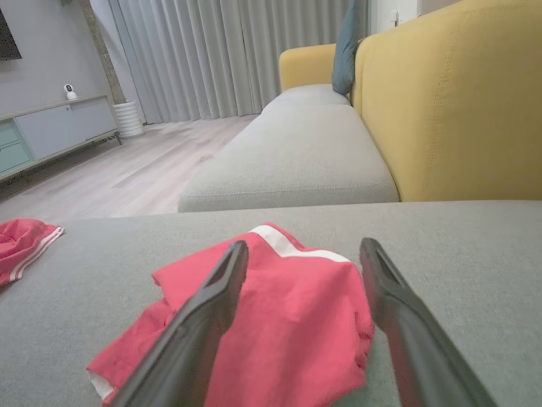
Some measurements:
dist the spot at (432, 64) to the garment located at (288, 316)?
Answer:
20.7 inches
Can you tell how much farther the camera is from the spot at (414, 231) than from the spot at (91, 379)?
Answer:
4.5 inches
Compared with the garment located at (288, 316), is the spot at (432, 64) closer to the camera? True or false?
Answer:
false
Tell me whether the spot at (3, 141) is closer to the camera than the spot at (322, 137). True or false?
Answer:
false
